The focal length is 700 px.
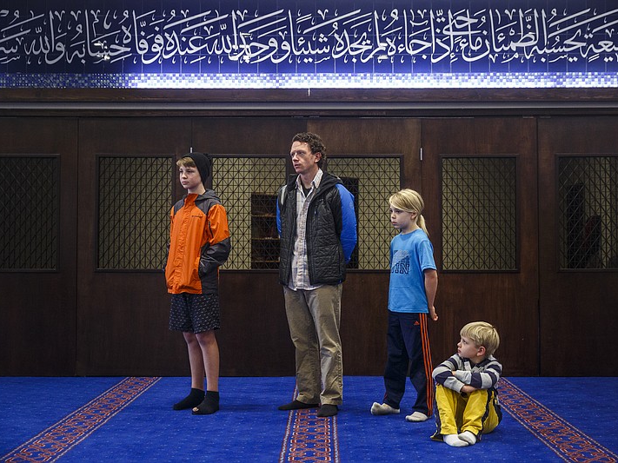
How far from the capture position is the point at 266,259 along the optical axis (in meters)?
5.04

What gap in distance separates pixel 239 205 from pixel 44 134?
1.48m

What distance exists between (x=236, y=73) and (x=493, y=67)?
186 cm

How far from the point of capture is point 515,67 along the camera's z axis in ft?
16.6

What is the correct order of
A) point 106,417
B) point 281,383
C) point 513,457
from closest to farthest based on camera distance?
point 513,457, point 106,417, point 281,383

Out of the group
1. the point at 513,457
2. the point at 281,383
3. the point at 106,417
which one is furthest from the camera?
the point at 281,383

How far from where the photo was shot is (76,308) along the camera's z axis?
5.02 m

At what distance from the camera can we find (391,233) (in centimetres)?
506

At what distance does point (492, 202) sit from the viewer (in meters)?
5.04

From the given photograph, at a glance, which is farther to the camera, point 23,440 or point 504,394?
point 504,394

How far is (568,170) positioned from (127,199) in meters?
3.18

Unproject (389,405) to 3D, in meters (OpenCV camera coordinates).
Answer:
(0.43, 0.93, 3.74)

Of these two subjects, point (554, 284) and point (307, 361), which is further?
point (554, 284)

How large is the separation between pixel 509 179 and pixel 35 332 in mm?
3563

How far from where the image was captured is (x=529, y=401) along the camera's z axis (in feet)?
13.4

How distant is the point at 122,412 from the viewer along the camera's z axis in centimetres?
380

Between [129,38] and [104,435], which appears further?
[129,38]

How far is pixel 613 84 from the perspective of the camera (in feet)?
16.5

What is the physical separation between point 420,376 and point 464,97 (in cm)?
219

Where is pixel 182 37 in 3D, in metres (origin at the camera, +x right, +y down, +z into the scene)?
(-0.92, -1.41, 5.12)

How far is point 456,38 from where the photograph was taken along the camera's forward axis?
5087 mm

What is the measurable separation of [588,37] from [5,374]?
4.82 m

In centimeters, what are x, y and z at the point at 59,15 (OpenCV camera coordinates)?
(-182, -158, 516)
